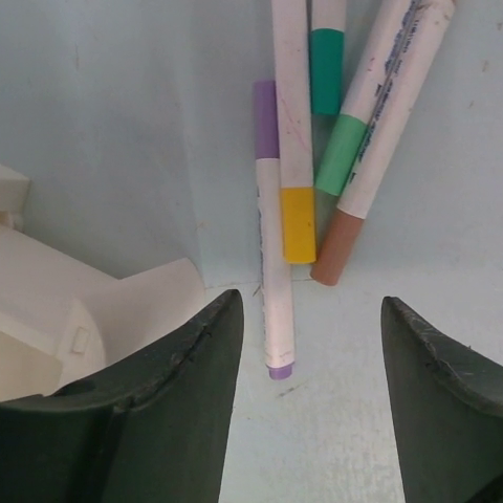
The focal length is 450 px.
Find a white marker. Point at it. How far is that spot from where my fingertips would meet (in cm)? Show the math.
Where the fingertips would meet: at (308, 307), depth ≈ 14.9 cm
White marker: at (276, 267), depth ≈ 18.6 cm
Ahead = object depth − fingertip depth = 18.6 − 14.9 = 3.7 cm
Right of the fingertips ≈ -1.4 cm
Down from the fingertips ≈ -1.2 cm
Straight-line distance = √(ahead² + right² + down²) = √(3.7² + (-1.4)² + (-1.2)²) = 4.1 cm
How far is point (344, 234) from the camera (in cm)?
17.9
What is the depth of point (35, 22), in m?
0.193
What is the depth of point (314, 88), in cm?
17.4
